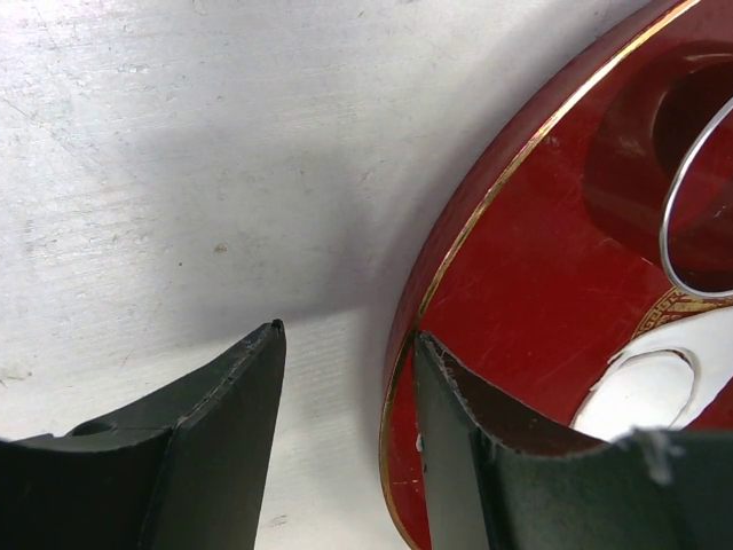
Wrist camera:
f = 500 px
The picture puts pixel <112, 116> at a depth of 117 millimeters.
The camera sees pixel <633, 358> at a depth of 209 millimeters.
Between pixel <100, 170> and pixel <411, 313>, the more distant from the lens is pixel <411, 313>.
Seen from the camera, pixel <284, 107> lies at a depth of 127 millimeters.
